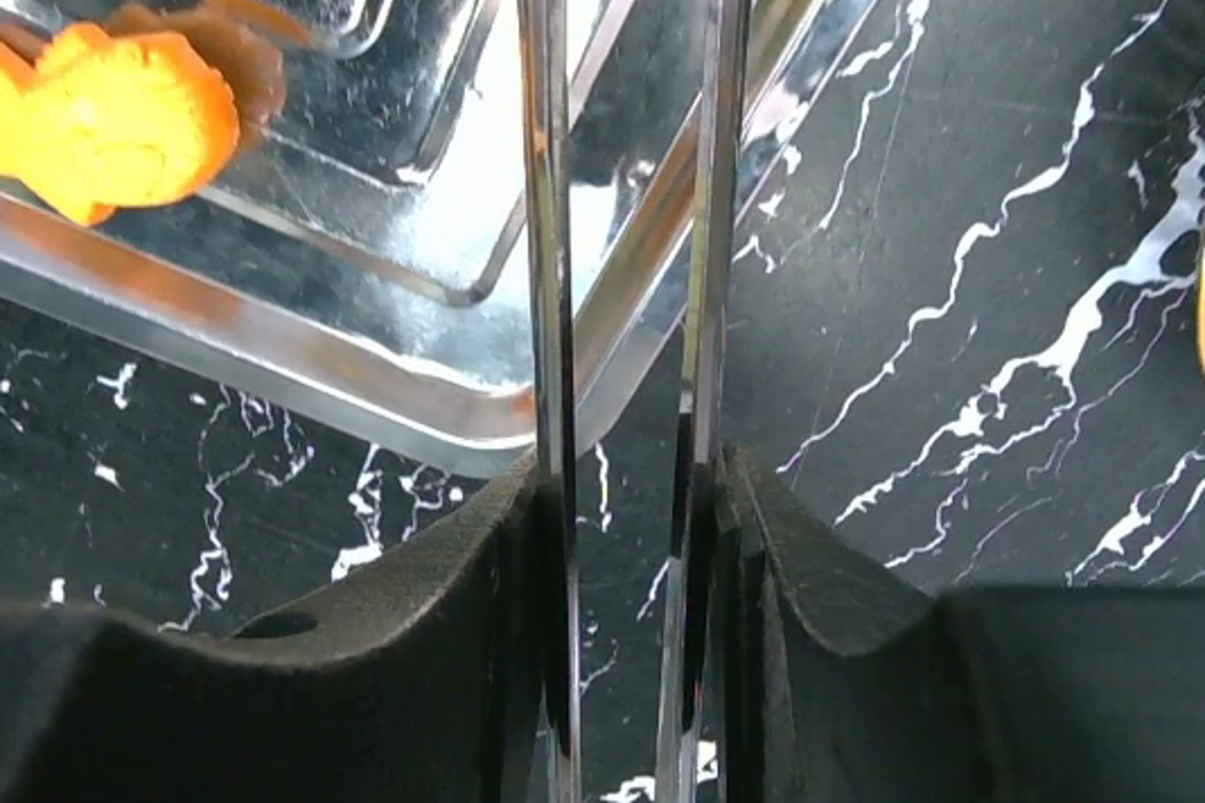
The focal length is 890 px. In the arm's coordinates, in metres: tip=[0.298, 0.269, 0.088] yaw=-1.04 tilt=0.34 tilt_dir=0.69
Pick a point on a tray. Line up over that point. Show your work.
Tray: pixel (344, 280)
Where the gripper would land: (657, 281)
Error right in the picture ≈ -0.076 m
Error up in the picture ≈ -0.004 m
Picture right, in the arm's axes = (cos(yaw), sin(yaw)) = (cos(-1.04), sin(-1.04)) = (0.506, -0.862)
Picture up, in the arm's axes = (-sin(yaw), cos(yaw)) = (0.862, 0.506)
Move = error right × picture right + error up × picture up = -0.076 × (0.506, -0.862) + (-0.004) × (0.862, 0.506) = (-0.042, 0.063) m
Target = tip + move = (0.298, 0.269) + (-0.042, 0.063) = (0.256, 0.332) m
Distance to move = √((-0.042)² + 0.063²) = 0.076 m
Already lined up (within 0.02 m)? 0.076 ≥ 0.02, so no
